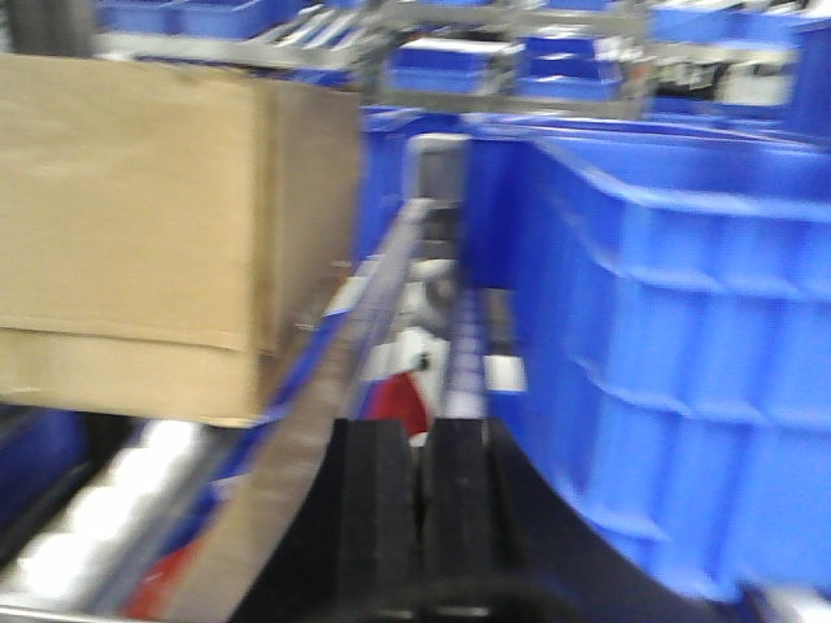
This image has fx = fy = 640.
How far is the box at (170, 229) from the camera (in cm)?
33.9
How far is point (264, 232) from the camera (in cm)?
34.0
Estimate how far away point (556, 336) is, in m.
0.33
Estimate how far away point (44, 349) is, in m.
0.35
